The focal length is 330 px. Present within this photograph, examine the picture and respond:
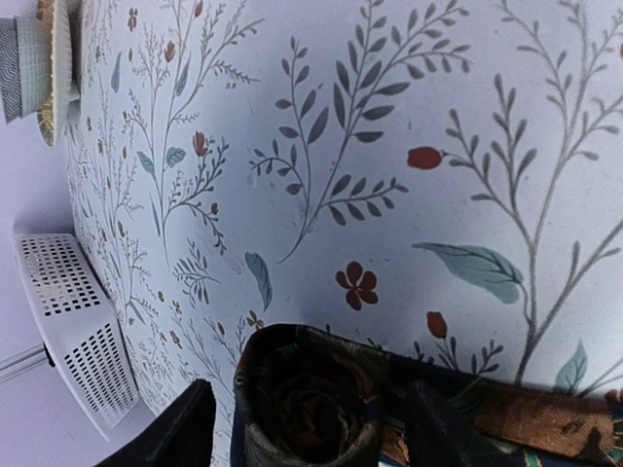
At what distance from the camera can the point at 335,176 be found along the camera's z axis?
0.332 ft

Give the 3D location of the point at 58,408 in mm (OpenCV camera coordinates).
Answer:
(-511, 367, 477)

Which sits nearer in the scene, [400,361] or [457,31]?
[457,31]

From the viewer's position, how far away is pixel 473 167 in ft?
0.241

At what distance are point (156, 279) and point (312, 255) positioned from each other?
0.166 metres

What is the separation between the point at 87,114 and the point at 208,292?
0.742ft

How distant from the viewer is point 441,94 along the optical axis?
73 mm

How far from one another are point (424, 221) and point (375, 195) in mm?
16

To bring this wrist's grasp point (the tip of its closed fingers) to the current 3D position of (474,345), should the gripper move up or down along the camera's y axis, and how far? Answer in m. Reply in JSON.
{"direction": "up", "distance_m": 0.017}

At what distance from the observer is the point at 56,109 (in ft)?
0.727

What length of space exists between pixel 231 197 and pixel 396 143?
0.078 metres

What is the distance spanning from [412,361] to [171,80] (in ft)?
0.531

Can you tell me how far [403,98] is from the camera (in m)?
0.080

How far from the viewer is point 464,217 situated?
7.8 cm

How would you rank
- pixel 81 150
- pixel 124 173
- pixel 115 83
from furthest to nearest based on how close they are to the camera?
pixel 81 150, pixel 124 173, pixel 115 83

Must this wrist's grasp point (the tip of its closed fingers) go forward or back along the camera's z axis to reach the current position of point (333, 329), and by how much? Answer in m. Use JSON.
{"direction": "forward", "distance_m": 0.028}

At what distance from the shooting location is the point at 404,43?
0.243ft

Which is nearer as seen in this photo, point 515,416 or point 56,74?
point 515,416

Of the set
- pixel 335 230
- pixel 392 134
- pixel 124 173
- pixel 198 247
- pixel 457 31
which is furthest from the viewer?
pixel 124 173

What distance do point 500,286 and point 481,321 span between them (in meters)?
0.013

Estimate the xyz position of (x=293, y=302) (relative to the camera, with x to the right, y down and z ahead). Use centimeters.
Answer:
(-0.6, 3.0, 13.2)

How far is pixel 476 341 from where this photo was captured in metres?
0.085

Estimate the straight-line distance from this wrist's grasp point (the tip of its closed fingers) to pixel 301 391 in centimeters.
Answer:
1.4

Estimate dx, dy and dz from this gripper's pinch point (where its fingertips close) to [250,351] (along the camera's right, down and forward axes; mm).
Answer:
(-21, -9, 17)

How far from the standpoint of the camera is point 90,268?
42.4 cm

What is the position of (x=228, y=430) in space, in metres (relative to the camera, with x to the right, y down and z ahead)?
(-0.070, 0.174, 0.245)

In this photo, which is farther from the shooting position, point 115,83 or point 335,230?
point 115,83
